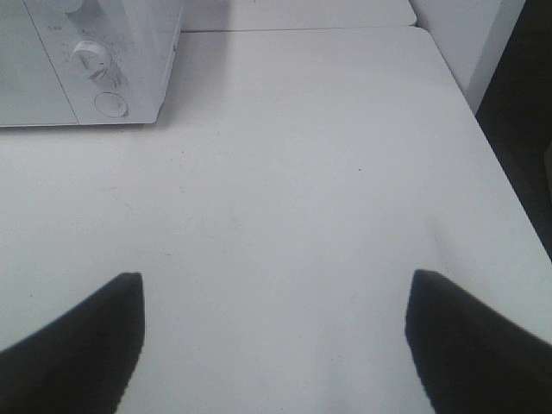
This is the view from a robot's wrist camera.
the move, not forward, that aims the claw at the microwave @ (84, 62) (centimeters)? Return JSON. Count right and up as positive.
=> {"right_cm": -19, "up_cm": 4}
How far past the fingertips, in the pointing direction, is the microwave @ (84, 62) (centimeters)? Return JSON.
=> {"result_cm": 36}
